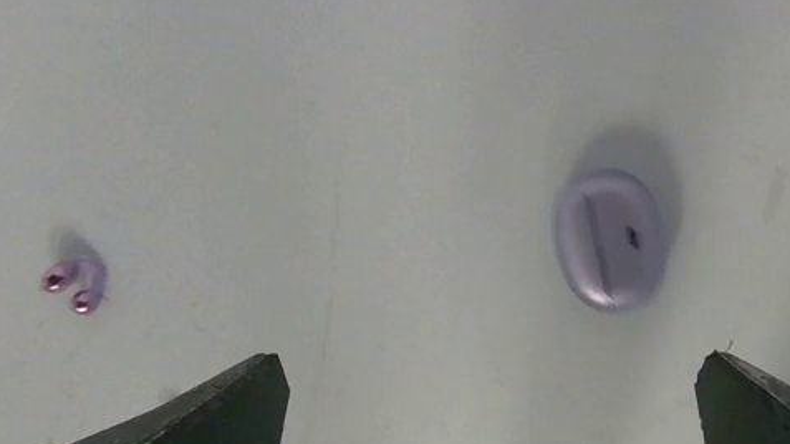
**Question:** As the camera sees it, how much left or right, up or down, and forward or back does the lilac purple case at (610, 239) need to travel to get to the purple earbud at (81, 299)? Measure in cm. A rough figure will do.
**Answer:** 26 left, 3 down, 5 forward

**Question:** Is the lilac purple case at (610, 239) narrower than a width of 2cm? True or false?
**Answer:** False.

